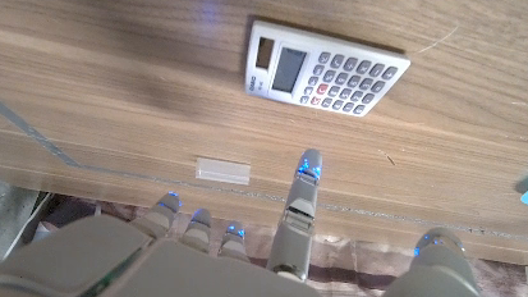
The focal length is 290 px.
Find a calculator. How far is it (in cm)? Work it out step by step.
Position in the image: (313, 71)
Opposite edges: (248, 55), (389, 89)
Size in the image = √((389 − 248)² + (89 − 55)²) = 145 px
Actual size ≈ 8.3 cm
Depth = focal length × actual size ÷ size in the image = 290 × 8.3 ÷ 145 = 16.6 cm
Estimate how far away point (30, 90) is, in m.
0.23
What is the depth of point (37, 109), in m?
0.26
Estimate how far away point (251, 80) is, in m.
0.17
